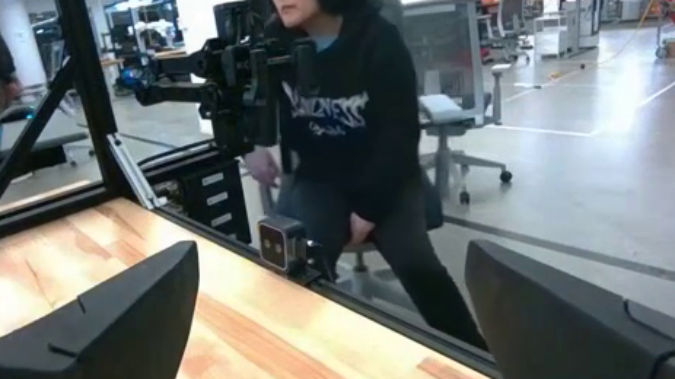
Q1. Distance of the person at (x=353, y=127) relative to the spot at pixel (x=538, y=59)? Answer in a sentence.
A1. A straight line from the spot at pixel (x=538, y=59) to the person at (x=353, y=127) would be 485.2 centimeters long.

Q2. Does the person at (x=353, y=127) fall at a range of less than 40 centimeters from the camera? Yes or no?
A2. no

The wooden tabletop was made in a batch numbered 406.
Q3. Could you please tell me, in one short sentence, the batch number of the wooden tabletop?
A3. The wooden tabletop's batch number is 406.

Q4. For this image, determine the depth of the spot at pixel (x=538, y=59). Answer in a sentence.
A4. The photo places the spot at pixel (x=538, y=59) at a depth of 518.6 centimeters.

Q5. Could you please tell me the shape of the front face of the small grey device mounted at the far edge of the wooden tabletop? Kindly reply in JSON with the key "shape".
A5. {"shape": "square"}

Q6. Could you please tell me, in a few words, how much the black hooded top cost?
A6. Can't tell from the photo.

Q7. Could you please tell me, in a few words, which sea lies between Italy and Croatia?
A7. The Adriatic Sea.

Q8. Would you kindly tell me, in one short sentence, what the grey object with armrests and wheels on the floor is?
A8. It is an office chair.

